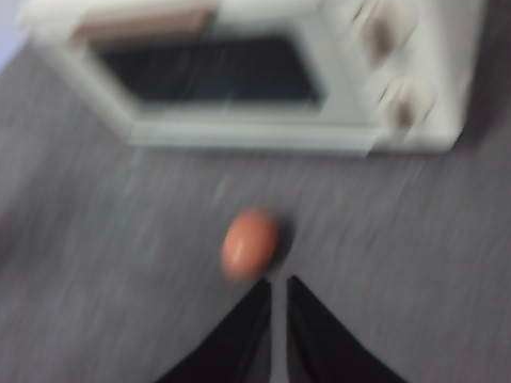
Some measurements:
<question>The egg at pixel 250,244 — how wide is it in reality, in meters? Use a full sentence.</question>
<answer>The estimated width of the egg at pixel 250,244 is 0.04 meters.</answer>
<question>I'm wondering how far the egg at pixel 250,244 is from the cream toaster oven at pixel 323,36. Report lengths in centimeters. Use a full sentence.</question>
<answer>Going straight from the cream toaster oven at pixel 323,36 to the egg at pixel 250,244 covers 17 centimeters.</answer>
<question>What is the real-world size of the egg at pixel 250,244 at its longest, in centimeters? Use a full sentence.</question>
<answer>At full length, the egg at pixel 250,244 measures close to 6 centimeters.</answer>
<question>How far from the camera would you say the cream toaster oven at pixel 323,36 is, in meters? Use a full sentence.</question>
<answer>The cream toaster oven at pixel 323,36 has a depth from the camera of 0.34 meters.</answer>
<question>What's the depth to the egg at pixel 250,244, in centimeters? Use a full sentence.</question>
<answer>Looking through the camera, the egg at pixel 250,244 is about 38 centimeters away.</answer>
